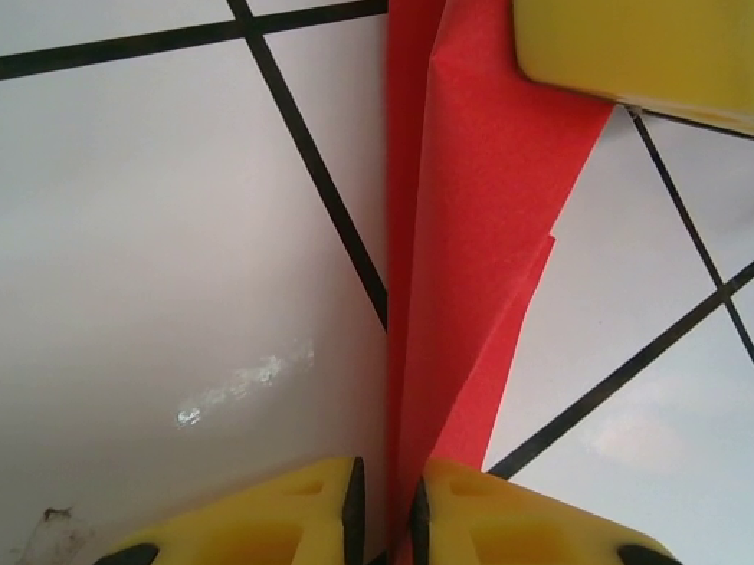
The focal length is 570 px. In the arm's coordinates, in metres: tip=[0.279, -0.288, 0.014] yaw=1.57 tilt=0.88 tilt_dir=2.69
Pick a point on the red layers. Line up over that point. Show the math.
Red layers: pixel (469, 216)
Where the gripper would land: (388, 483)
Offset right in the picture ≈ 0.003 m
Offset up in the picture ≈ 0.040 m
Picture right, in the arm's axes = (cos(yaw), sin(yaw)) = (cos(1.57), sin(1.57)) = (0.001, 1.000)
Picture up, in the arm's axes = (-sin(yaw), cos(yaw)) = (-1.000, 0.001)
Move = offset right · picture right + offset up · picture up = 0.003 · (0.001, 1.000) + 0.040 · (-1.000, 0.001) = (-0.040, 0.003) m
Target = tip + move = (0.279, -0.288) + (-0.040, 0.003) = (0.239, -0.285) m
Distance to move = √((-0.040)² + 0.003²) = 0.040 m
Already lined up (within 0.02 m)? 0.040 ≥ 0.02, so no
